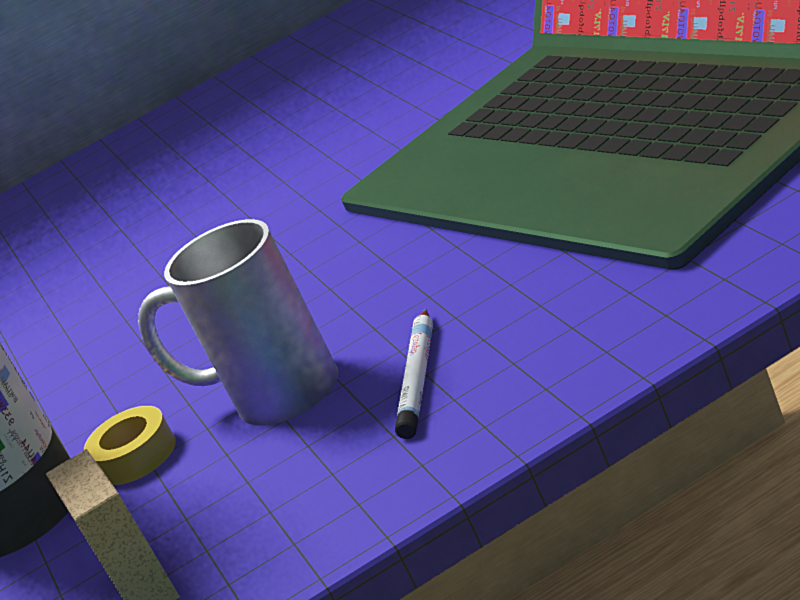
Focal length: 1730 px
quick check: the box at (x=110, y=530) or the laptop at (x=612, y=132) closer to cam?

the box

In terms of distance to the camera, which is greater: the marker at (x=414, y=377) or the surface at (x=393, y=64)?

the surface at (x=393, y=64)

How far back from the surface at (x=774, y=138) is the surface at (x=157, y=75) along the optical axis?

roughly 52.5cm

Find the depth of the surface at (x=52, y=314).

roughly 128.9cm

